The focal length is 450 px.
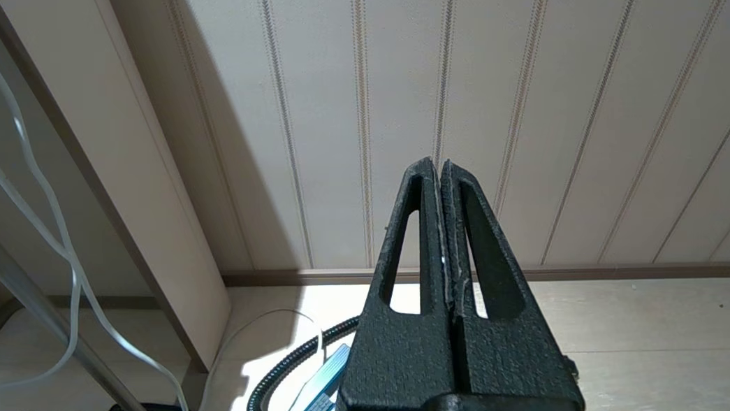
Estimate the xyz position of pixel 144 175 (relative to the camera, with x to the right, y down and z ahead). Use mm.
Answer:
(-310, -42, 654)

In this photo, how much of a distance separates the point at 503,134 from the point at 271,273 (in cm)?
56.6

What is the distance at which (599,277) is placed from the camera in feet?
2.894

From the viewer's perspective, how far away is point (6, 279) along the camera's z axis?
449mm

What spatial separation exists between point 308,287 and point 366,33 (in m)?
0.556

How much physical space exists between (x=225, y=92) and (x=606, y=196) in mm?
655

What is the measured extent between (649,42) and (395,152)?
396mm

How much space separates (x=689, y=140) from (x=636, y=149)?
0.080 m

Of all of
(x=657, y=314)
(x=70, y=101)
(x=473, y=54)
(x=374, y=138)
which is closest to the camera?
(x=70, y=101)

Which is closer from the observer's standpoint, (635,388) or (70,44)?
(70,44)

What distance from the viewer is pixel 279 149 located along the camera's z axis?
0.758 meters

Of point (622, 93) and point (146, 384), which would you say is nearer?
point (622, 93)

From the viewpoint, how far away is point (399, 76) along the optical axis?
647mm

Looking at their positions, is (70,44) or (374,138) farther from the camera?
(374,138)

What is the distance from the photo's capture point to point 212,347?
880 millimetres

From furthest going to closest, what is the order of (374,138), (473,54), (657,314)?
(657,314), (374,138), (473,54)

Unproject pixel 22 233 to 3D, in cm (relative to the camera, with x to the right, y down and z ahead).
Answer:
(-62.6, 5.1, 86.5)

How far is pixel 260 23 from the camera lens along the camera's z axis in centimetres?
61.3

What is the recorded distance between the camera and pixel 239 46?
0.638m

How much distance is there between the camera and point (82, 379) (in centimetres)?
85.8

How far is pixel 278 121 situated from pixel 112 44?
0.783 feet

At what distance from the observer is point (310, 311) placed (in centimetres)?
92.9

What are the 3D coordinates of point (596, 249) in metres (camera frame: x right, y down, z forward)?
(0.454, 0.087, 0.853)
